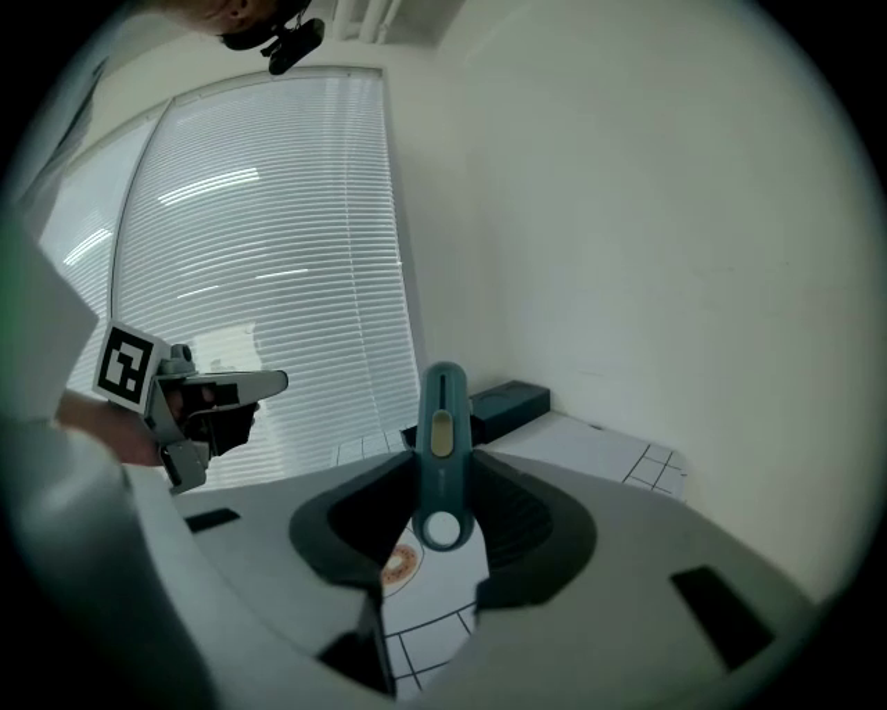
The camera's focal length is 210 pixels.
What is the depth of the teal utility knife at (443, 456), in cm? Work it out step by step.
True size ≈ 2.7 cm
Endpoints: (417, 456), (470, 456)
Apparent size = 470 − 417 = 53 px
Depth = focal length × true size ÷ apparent size = 210 × 2.7 ÷ 53 = 10.7 cm
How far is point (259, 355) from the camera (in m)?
0.482
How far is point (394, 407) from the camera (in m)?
0.650
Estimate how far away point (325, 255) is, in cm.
53.8
